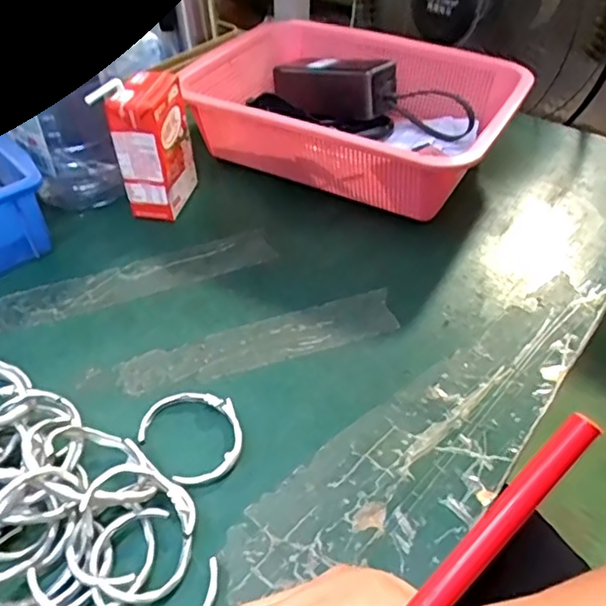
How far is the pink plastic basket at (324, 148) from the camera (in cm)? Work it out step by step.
Endpoints: (187, 65), (484, 157)
Real size ≈ 30.9 cm
Size in pixels = √((484 − 187)² + (157 − 65)²) = 311 px
Focal length ≈ 590 px
Depth = focal length × real size ÷ size in pixels = 590 × 30.9 ÷ 311 = 58.6 cm
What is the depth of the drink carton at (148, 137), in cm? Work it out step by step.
Endpoints: (113, 78), (173, 221)
Real size ≈ 13.5 cm
Size in pixels = √((173 − 113)² + (221 − 78)²) = 155 px
Depth = focal length × real size ÷ size in pixels = 590 × 13.5 ÷ 155 = 51.4 cm
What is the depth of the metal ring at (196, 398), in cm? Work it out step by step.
Endpoints: (137, 438), (243, 438)
Real size ≈ 6.5 cm
Size in pixels = 243 − 137 = 106 px
Depth = focal length × real size ÷ size in pixels = 590 × 6.5 ÷ 106 = 36.2 cm
